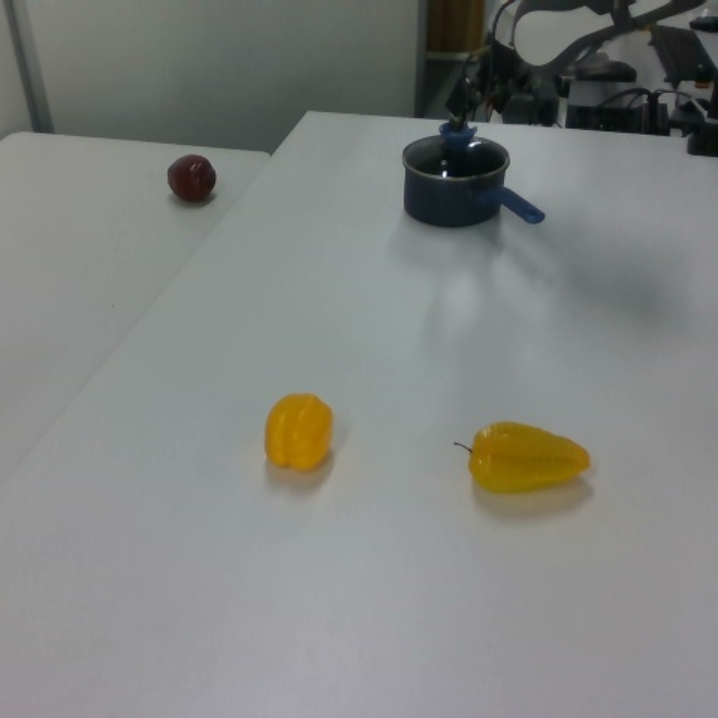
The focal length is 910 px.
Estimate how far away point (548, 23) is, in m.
1.10
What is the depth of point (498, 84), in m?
1.35
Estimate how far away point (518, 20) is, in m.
1.14
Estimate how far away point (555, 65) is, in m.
1.13
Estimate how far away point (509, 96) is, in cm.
142.2
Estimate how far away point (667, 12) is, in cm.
101.2
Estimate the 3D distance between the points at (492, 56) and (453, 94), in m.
0.08
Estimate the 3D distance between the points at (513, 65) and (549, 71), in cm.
16.4
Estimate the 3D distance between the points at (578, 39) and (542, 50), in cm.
4.5
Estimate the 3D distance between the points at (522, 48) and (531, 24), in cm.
3.2
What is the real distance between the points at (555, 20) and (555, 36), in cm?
1.9
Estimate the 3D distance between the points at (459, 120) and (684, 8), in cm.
42.9
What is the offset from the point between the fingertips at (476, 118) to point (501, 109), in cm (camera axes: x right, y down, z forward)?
4.2, -1.6, 0.7
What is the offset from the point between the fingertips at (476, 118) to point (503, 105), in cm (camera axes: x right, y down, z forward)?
4.2, -2.1, 0.0
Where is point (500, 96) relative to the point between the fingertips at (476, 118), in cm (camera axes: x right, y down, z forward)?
3.7, -3.5, -0.3
